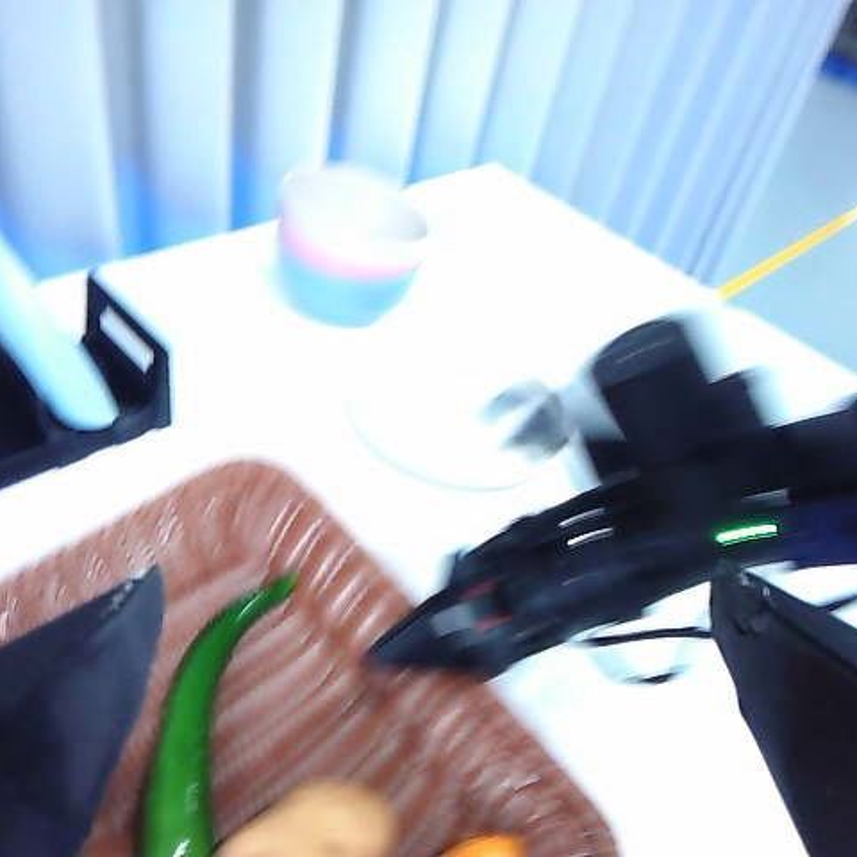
**From fingertips to the long glossy green cucumber at (197, 732), what's the distance? (in inches)**
Around 2.2 inches to the long glossy green cucumber at (197, 732).

**Where does the basket at (304, 698) sit, left or right, with respect to the gripper?**
It's left for the basket at (304, 698).

**what is distance of the basket at (304, 698) to the camera
(in inches)**
I'd say 3.5 inches.

